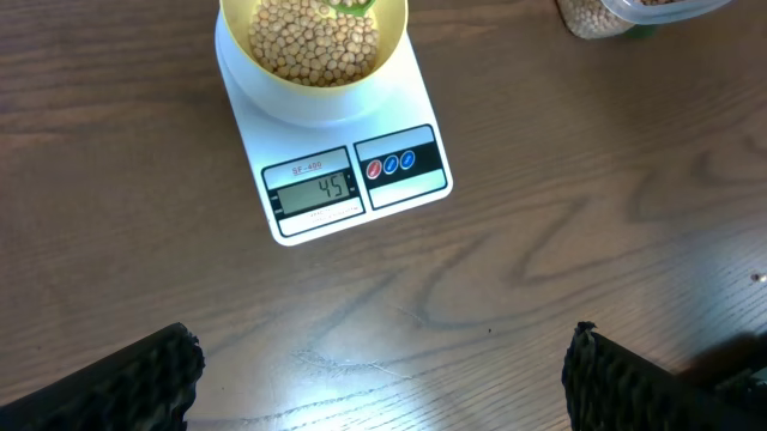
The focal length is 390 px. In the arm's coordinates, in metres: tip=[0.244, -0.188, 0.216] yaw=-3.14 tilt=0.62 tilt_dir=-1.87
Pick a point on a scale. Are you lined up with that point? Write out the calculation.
Scale: at (344, 172)
Going straight down, the gripper lands at: (325, 293)
Gap right in the picture ≈ 0.010 m
Gap up in the picture ≈ 0.095 m
Picture right, in the arm's axes = (cos(yaw), sin(yaw)) = (cos(-3.14), sin(-3.14)) = (-1.000, -0.002)
Picture up, in the arm's axes = (-sin(yaw), cos(yaw)) = (0.002, -1.000)
Move = gap right × picture right + gap up × picture up = 0.010 × (-1.000, -0.002) + 0.095 × (0.002, -1.000) = (-0.010, -0.095) m
Goal = tip + move = (0.244, -0.188) + (-0.010, -0.095) = (0.234, -0.283) m
Length of the move = √((-0.010)² + (-0.095)²) = 0.096 m
Lined up (within 0.02 m)? 0.096 ≥ 0.02, so no
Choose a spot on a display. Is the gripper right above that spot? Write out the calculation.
Display: at (326, 189)
Going straight down, the gripper lands at: (325, 293)
Gap right in the picture ≈ -0.003 m
Gap up in the picture ≈ 0.081 m
Picture right, in the arm's axes = (cos(yaw), sin(yaw)) = (cos(-3.14), sin(-3.14)) = (-1.000, -0.002)
Picture up, in the arm's axes = (-sin(yaw), cos(yaw)) = (0.002, -1.000)
Move = gap right × picture right + gap up × picture up = -0.003 × (-1.000, -0.002) + 0.081 × (0.002, -1.000) = (0.003, -0.081) m
Goal = tip + move = (0.244, -0.188) + (0.003, -0.081) = (0.247, -0.269) m
Length of the move = √(0.003² + (-0.081)²) = 0.081 m
Lined up (within 0.02 m)? 0.081 ≥ 0.02, so no
